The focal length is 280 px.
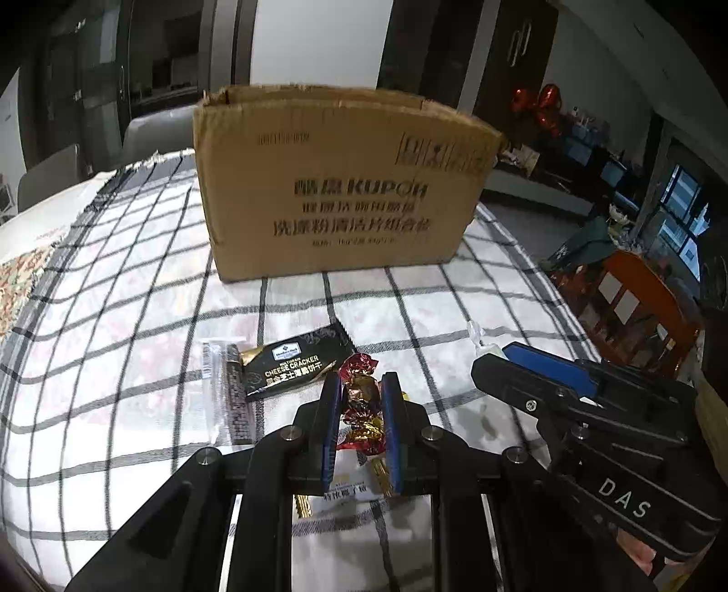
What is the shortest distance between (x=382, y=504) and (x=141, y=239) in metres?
0.363

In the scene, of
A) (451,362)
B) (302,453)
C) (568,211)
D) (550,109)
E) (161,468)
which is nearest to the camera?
(302,453)

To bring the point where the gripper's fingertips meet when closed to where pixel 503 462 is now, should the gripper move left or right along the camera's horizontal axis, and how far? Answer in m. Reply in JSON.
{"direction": "right", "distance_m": 0.041}

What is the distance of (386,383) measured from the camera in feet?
0.360

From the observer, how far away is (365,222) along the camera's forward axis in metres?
0.218

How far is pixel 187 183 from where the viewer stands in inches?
14.04

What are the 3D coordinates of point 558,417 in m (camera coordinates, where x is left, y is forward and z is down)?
(-0.070, 0.075, 0.038)

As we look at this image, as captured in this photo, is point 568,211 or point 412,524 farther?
point 568,211

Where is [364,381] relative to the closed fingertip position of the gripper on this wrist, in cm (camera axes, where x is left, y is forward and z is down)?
(-0.2, -0.2, -0.1)

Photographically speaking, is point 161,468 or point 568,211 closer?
point 161,468

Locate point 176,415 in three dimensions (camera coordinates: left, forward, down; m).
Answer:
(0.123, 0.148, 0.070)

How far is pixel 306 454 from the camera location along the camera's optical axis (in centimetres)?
7.4

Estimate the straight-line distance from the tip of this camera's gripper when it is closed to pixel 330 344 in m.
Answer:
0.064

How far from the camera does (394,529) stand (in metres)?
0.124

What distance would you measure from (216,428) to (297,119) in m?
0.189

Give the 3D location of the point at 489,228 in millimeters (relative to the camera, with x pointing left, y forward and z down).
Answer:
(-187, 364, -118)

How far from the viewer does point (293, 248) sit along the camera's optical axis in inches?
8.64

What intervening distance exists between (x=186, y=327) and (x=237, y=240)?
0.266ft

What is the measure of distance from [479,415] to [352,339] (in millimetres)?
112

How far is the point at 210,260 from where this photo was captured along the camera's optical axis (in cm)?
24.5

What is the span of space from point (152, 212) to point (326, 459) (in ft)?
1.316

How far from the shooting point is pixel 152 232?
266 mm

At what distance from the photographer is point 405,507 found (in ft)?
0.441

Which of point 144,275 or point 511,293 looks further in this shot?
point 511,293

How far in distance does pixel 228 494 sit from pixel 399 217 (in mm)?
218

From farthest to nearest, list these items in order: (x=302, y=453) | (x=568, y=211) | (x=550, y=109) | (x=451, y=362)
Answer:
(x=568, y=211)
(x=550, y=109)
(x=451, y=362)
(x=302, y=453)

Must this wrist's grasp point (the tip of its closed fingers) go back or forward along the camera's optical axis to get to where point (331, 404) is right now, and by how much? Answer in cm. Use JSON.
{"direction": "back", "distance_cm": 3.5}
